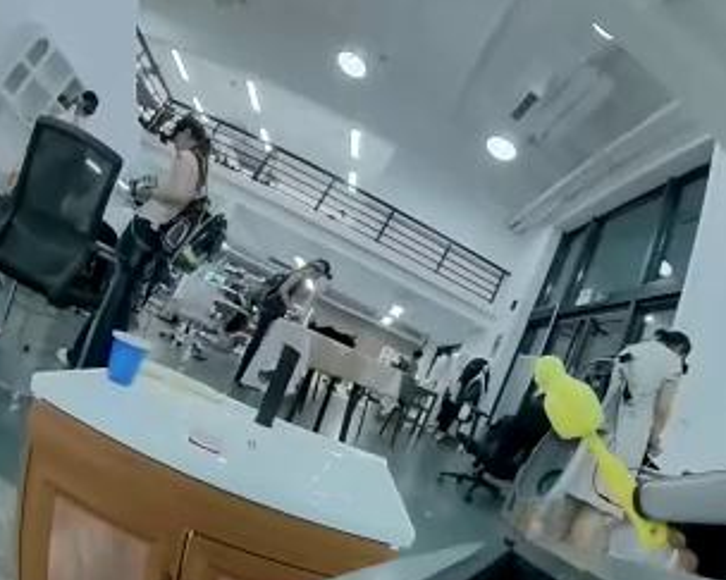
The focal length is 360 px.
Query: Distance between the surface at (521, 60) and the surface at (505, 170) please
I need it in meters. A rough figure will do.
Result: 2.2
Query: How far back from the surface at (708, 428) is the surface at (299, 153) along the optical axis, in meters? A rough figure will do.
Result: 5.2
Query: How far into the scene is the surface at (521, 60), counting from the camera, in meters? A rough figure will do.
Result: 4.3
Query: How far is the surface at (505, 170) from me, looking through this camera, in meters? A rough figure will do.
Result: 6.2
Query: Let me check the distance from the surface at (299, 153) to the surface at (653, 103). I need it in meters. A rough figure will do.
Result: 5.5
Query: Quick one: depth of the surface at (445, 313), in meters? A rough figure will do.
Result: 6.7
